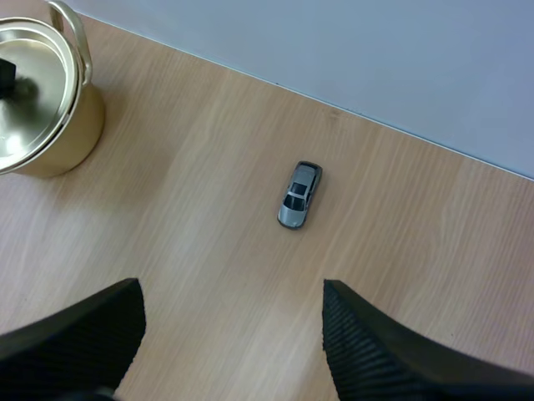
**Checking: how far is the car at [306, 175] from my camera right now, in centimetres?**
From where the picture was taken, the car at [306, 175] is about 30.3 cm away.

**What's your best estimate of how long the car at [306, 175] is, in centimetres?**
Judging from the image, the car at [306, 175] is about 6.6 cm long.

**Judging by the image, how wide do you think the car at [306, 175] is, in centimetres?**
The car at [306, 175] is roughly 2.5 cm across.

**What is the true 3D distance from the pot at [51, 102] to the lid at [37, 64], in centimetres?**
Measured point to point, the pot at [51, 102] and the lid at [37, 64] are 4.6 cm apart.

